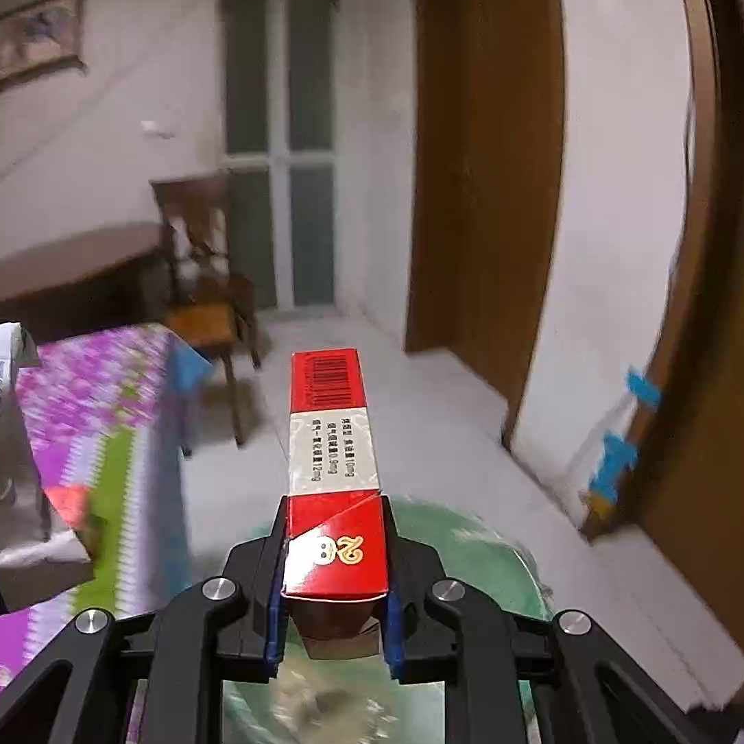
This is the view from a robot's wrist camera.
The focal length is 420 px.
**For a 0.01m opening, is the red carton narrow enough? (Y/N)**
N

